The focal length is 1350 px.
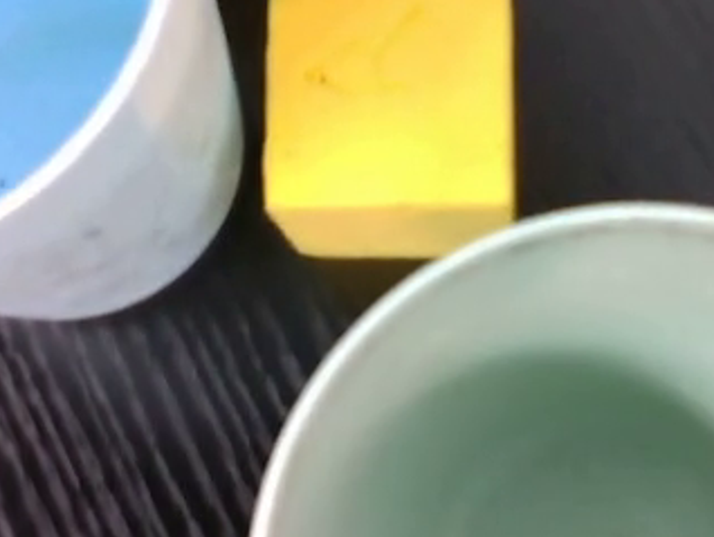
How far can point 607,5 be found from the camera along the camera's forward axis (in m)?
0.241

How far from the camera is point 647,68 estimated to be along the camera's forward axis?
0.781ft

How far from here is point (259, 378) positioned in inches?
9.38

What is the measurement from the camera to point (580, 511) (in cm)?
22.4

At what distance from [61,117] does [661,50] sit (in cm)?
10.7

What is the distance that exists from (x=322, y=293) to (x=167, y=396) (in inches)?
1.29

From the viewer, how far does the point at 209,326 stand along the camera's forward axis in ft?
0.791

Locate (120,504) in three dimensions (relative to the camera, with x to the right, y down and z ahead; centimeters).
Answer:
(-4.1, 4.1, 23.9)

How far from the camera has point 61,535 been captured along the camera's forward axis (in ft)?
0.782

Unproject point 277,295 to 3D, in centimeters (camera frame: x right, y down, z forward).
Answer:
(-1.4, 0.5, 24.0)

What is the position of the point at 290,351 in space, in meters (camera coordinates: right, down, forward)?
(-0.012, 0.015, 0.238)

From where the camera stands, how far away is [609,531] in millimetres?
223

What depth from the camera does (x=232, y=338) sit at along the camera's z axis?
24.0 centimetres

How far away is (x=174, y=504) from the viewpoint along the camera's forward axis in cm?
23.7
